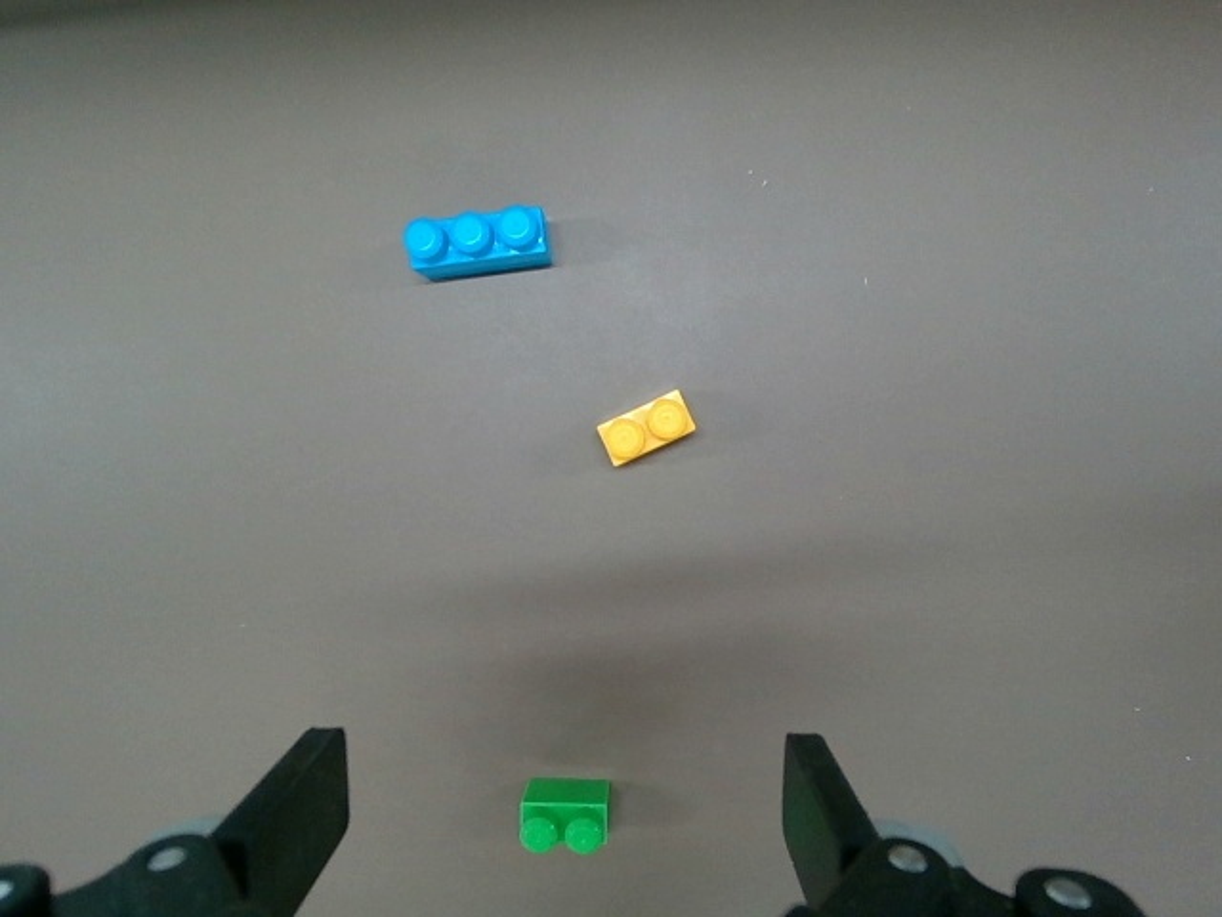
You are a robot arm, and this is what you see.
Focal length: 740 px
### Pushing the blue brick seen at column 472, row 243 in a straight line until it touches the small yellow-orange plastic block seen at column 659, row 421: which way does the blue brick seen at column 472, row 243 travel in the camera's view, left or right?
a: left
b: right
b

### Suppose a toss meant for the small yellow-orange plastic block seen at column 659, row 421 hit the blue brick seen at column 472, row 243 instead. Did it go wide to the right or left of the target, as seen by the camera?
a: left
b: right
a

